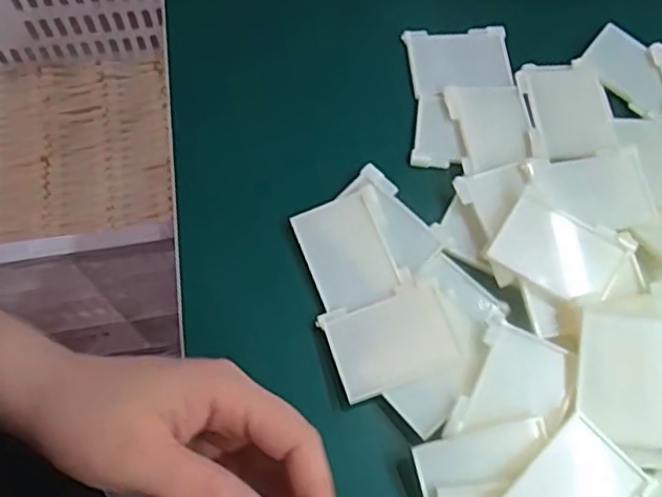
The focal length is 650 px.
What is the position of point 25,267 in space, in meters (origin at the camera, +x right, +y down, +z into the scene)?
(-0.244, 0.016, 0.532)

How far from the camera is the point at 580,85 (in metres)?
0.41

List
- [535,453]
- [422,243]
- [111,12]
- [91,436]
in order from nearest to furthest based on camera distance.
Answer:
[91,436]
[535,453]
[422,243]
[111,12]

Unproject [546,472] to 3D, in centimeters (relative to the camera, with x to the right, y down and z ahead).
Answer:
(9.8, 10.2, 29.7)

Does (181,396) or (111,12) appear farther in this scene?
(111,12)

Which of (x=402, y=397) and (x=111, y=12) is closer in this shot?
(x=402, y=397)

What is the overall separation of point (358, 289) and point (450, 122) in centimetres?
12.7

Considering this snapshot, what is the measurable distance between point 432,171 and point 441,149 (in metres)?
0.01

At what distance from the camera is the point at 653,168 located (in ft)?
1.22

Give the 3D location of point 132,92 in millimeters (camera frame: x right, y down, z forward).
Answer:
(-238, -187, 792)

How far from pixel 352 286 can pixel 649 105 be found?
227mm

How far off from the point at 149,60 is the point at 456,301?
0.60 meters

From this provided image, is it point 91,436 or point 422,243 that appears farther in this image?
point 422,243

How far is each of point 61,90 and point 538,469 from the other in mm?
705

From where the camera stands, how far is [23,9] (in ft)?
2.36

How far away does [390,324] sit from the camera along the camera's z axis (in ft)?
1.11

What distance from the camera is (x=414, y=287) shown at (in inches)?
13.59

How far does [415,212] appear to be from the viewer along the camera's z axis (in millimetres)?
371

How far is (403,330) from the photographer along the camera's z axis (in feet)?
1.11

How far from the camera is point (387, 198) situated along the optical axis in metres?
0.37

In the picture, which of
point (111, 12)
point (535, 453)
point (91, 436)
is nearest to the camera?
point (91, 436)

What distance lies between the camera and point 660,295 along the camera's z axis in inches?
12.98

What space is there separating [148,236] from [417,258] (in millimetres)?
245
